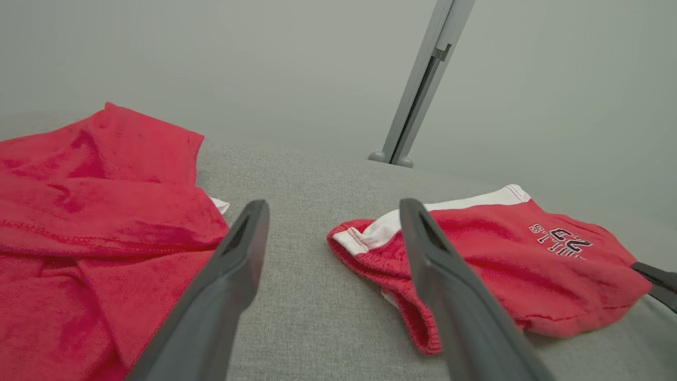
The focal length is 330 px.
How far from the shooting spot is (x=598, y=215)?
48.4 cm

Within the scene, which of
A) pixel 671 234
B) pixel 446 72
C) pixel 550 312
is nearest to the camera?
pixel 550 312

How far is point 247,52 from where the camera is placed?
2.057 feet

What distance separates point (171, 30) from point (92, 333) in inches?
23.94

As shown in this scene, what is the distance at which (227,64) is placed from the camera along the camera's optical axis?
0.636m

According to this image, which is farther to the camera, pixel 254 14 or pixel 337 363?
pixel 254 14

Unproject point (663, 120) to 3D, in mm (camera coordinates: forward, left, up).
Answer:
(763, -795, 170)

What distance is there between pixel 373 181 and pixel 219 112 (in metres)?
0.450

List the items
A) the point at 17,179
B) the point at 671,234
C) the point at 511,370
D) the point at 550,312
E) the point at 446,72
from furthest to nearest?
1. the point at 446,72
2. the point at 671,234
3. the point at 550,312
4. the point at 17,179
5. the point at 511,370

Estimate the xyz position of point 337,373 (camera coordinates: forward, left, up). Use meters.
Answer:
(0.177, 0.001, -0.099)

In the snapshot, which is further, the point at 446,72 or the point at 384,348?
the point at 446,72

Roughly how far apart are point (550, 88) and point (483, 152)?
0.642 ft

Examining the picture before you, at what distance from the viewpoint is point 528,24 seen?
634 mm

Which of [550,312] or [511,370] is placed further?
[550,312]

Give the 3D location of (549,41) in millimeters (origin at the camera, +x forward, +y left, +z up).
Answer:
(655, -433, 306)

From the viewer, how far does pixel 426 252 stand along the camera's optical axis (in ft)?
0.264

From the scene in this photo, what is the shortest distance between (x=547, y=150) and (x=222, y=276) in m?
0.905

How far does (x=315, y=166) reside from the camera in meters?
0.378

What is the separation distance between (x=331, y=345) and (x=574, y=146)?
86.3 centimetres

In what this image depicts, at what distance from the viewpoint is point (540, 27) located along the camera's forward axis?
638 millimetres

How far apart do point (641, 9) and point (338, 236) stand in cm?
83.2

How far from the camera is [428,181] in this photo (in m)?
0.417

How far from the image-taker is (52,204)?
163mm
